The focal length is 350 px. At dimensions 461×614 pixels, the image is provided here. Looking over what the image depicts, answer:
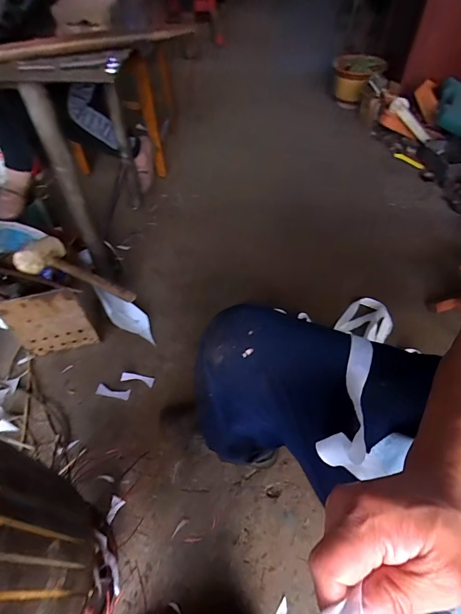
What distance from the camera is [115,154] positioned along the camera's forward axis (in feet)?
4.145

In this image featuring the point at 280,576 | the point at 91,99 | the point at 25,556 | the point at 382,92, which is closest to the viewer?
the point at 25,556

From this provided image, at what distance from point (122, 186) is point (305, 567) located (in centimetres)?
129.8

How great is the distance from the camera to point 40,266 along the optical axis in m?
0.824

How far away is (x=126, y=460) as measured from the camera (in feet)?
2.716

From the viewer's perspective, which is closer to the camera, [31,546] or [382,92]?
[31,546]

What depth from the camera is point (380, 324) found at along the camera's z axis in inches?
39.41

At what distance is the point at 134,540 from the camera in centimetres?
70.6

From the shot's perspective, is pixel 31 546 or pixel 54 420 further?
pixel 54 420

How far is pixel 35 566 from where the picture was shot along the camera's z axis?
0.280 meters

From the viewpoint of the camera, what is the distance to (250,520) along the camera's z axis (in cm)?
72.8

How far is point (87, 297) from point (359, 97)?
1.505m

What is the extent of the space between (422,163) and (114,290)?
1314 millimetres

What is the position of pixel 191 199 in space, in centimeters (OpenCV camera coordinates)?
(-15.6, -43.5, 141.2)

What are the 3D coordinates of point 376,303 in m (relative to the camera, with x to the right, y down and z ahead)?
(0.434, -0.009, 1.039)

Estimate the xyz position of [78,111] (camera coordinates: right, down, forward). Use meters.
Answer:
(-0.483, -0.620, 1.106)

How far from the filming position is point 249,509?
0.739m

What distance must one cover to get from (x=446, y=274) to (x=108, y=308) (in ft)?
3.426

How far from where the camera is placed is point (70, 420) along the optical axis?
0.867m

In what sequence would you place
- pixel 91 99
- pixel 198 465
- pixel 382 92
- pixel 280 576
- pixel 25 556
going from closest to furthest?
pixel 25 556
pixel 280 576
pixel 198 465
pixel 91 99
pixel 382 92

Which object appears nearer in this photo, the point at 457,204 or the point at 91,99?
the point at 91,99

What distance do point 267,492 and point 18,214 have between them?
1.127 meters

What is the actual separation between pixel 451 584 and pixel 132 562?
2.282ft
